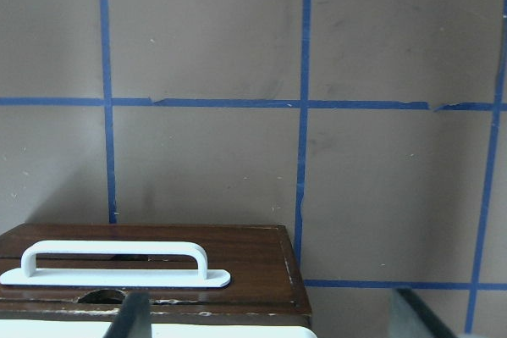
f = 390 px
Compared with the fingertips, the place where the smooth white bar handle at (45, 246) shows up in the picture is higher.
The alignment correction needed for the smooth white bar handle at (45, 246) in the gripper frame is 185 millimetres left and 42 millimetres down.
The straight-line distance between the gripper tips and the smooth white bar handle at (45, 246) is 267 millimetres.
